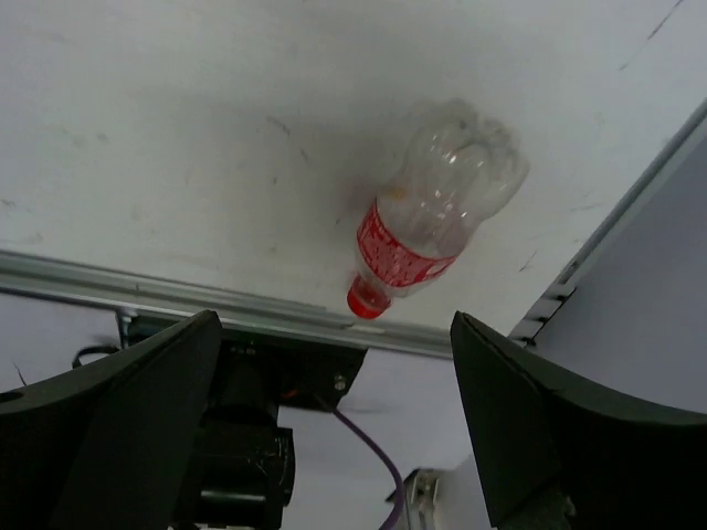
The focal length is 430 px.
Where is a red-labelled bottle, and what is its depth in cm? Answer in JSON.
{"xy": [462, 170], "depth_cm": 21.5}
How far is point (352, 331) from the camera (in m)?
0.373
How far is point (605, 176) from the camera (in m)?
0.279
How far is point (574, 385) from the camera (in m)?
0.083
